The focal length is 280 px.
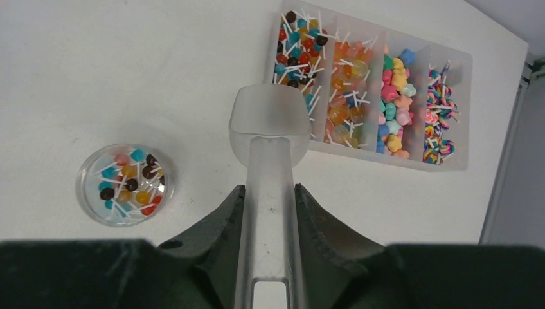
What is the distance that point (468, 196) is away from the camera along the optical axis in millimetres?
440

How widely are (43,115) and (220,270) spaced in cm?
35.1

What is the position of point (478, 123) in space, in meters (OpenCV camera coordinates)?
(0.343, -0.055, 0.459)

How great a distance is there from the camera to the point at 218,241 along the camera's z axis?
7.5 cm

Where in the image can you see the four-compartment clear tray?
(450,164)

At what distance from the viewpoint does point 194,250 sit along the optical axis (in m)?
0.07

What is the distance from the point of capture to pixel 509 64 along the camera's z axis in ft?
1.60

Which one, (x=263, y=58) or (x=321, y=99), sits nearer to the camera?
(x=321, y=99)

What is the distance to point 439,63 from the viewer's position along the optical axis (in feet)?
1.32

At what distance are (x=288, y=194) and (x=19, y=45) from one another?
1.220 feet

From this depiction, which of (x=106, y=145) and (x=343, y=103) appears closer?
(x=106, y=145)

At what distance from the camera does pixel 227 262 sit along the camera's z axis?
77 mm

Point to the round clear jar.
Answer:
[124, 185]

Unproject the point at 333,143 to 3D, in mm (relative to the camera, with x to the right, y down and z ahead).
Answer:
(73, -16, 335)

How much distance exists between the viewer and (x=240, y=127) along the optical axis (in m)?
0.16

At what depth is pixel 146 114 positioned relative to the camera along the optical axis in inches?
13.19

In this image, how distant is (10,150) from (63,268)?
1.223 ft

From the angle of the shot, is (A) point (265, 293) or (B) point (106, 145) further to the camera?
(B) point (106, 145)

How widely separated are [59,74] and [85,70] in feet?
0.09
